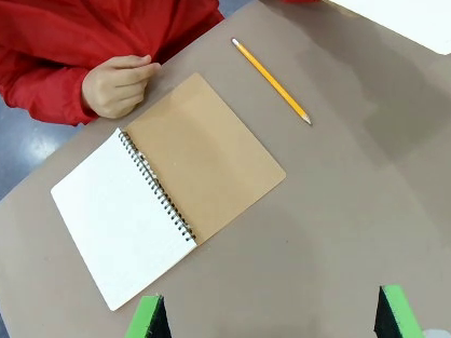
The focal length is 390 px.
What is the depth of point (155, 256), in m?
0.466
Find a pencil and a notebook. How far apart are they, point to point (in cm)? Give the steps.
Pencil: pixel (271, 79), depth: about 50.0 cm
Notebook: pixel (173, 178), depth: about 49.7 cm
Gap across the image: about 18.1 cm
Depth gap = 50.0 - 49.7 = 0.3 cm
Total distance = sqrt(gap across the image^2 + depth gap^2) = sqrt(18.1^2 + 0.3^2) = 18.1 cm
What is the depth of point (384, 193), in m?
0.423
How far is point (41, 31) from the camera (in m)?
0.487
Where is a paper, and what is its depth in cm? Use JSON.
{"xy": [126, 238], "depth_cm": 48.4}
